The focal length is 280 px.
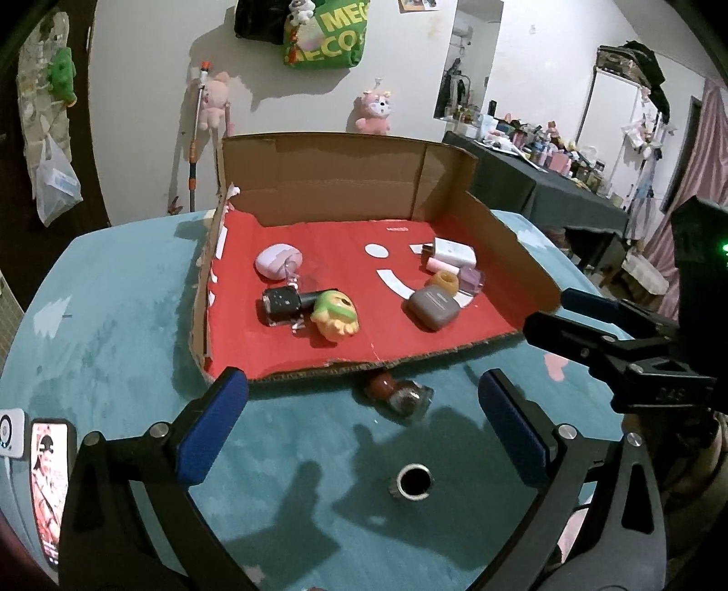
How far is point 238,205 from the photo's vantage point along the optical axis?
35.2cm

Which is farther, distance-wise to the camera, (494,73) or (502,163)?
(494,73)

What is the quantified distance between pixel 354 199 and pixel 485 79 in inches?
56.65

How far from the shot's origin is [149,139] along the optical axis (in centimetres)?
88.6

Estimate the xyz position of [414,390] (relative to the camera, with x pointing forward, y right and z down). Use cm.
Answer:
(21.2, 4.2, 8.0)

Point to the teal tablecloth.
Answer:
(113, 346)

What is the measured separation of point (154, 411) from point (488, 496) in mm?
288

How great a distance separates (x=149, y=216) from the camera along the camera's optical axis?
1131 mm

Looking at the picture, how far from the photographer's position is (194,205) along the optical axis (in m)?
1.125

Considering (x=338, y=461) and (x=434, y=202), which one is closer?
(x=338, y=461)

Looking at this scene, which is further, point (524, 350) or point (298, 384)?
point (524, 350)

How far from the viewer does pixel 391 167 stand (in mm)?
381

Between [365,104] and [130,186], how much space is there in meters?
1.226

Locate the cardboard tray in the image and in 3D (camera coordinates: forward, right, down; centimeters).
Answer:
(346, 181), at (38.0, -2.2, -15.6)

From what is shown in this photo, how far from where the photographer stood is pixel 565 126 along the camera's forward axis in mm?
1402

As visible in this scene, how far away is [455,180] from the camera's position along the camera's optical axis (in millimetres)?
421

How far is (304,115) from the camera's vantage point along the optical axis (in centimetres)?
108.6

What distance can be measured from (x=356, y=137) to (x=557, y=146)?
180.7cm

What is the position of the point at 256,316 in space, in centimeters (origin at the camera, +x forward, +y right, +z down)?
(26.2, -10.3, 2.6)
